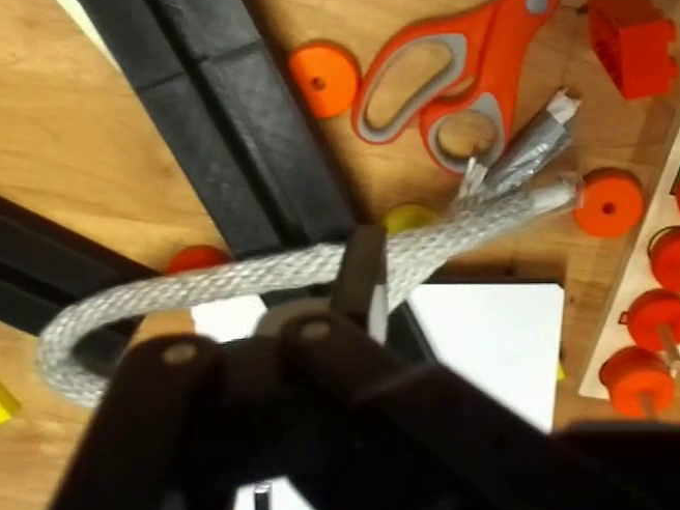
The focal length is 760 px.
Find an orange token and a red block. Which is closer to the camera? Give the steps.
Orange token: at (324, 68), depth ≈ 35.3 cm
Red block: at (633, 32), depth ≈ 29.7 cm
Depths: 29.7 < 35.3
Closer to the camera: red block
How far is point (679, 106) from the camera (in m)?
0.377
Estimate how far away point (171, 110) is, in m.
0.334
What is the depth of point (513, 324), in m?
0.412
